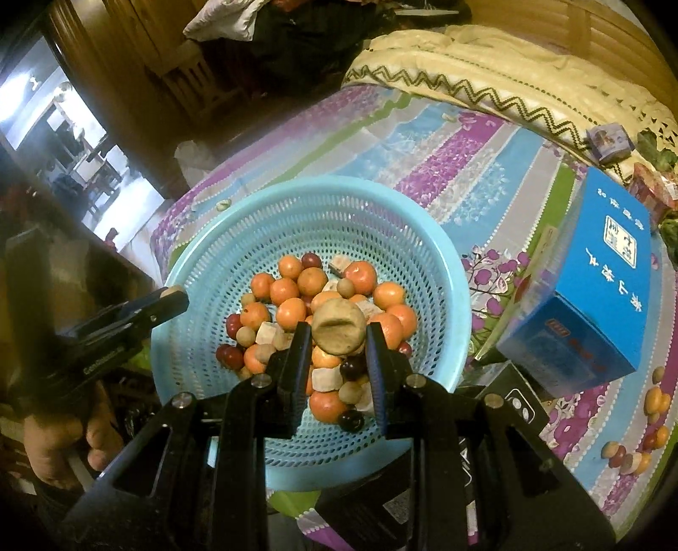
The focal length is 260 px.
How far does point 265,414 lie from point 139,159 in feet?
5.320

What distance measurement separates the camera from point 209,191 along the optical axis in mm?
558

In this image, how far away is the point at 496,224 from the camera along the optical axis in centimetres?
33.8

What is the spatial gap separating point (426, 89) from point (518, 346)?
0.740m

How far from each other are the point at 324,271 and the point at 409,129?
39.5 centimetres

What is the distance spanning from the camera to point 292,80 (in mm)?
910

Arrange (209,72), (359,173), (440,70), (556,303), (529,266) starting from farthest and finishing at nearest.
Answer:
(209,72) → (440,70) → (359,173) → (529,266) → (556,303)

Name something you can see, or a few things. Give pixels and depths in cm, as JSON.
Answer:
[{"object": "similar brown fruit", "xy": [337, 326], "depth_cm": 11.2}]

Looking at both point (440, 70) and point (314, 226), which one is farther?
point (440, 70)

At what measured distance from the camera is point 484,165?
40.5cm

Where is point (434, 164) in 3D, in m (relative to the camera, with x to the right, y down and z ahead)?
(0.189, -0.199, 0.440)

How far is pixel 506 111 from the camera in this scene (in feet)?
1.465

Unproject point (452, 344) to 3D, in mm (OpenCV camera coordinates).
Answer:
(91, 58, 180)

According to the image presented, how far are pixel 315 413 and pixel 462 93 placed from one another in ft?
2.487

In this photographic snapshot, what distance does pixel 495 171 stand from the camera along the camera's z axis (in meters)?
0.391

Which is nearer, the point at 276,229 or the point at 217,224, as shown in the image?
the point at 217,224

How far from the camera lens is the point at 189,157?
113.3 centimetres

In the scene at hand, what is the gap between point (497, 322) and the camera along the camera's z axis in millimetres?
264
